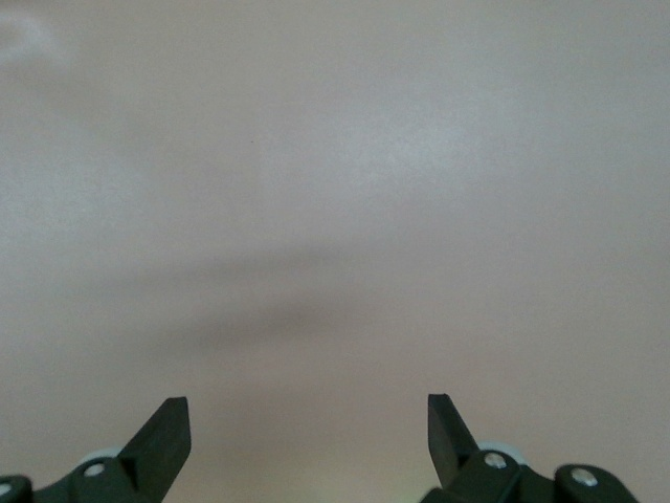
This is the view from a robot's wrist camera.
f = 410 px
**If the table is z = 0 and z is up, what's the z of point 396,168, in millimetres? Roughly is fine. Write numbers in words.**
zero millimetres

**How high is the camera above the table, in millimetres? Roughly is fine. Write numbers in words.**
six hundred thirty-eight millimetres

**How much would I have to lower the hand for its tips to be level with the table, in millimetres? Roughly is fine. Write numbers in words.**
four hundred eighty-five millimetres

